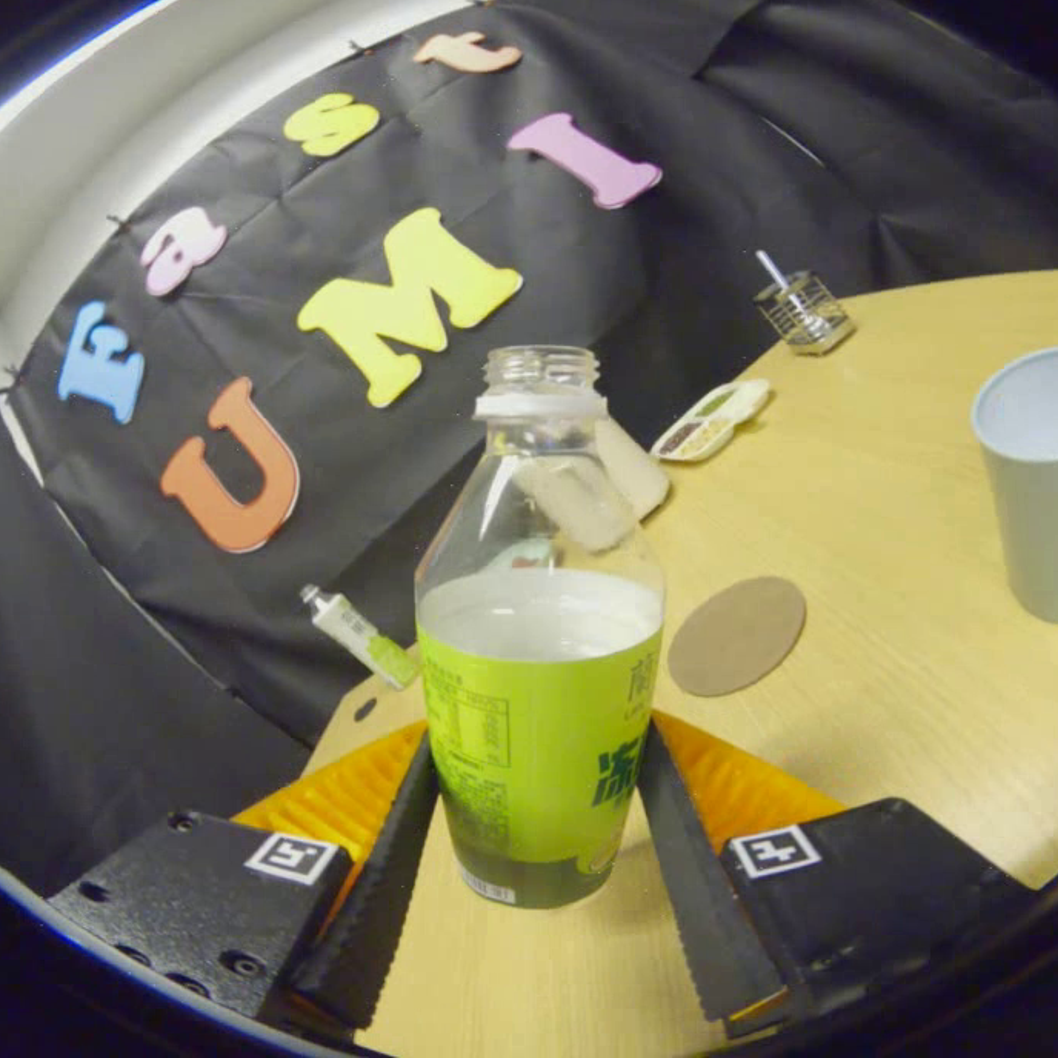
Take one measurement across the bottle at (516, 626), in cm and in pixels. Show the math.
True size ≈ 5.6 cm
Endpoints: (419, 626), (662, 626)
Size in pixels = 662 - 419 = 243 px
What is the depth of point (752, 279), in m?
0.699
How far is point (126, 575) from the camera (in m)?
0.828
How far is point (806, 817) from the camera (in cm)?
7.3
